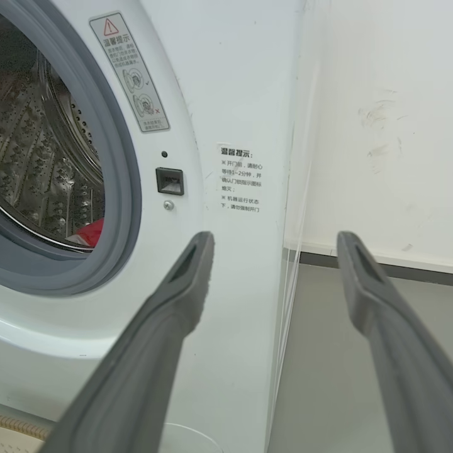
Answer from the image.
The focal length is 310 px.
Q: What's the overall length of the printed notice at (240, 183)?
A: 1.8 inches
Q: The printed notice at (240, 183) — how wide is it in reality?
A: 1.3 inches
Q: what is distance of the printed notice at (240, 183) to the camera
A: 8.7 inches
